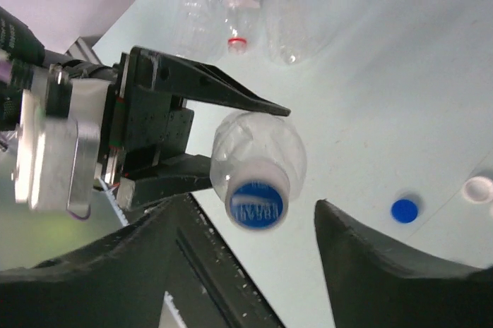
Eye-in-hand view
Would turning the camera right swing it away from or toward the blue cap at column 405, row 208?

toward

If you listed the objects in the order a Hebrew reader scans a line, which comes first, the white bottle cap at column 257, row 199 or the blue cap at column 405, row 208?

the blue cap

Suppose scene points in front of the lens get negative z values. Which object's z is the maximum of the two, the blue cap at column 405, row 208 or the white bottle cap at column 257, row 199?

the white bottle cap

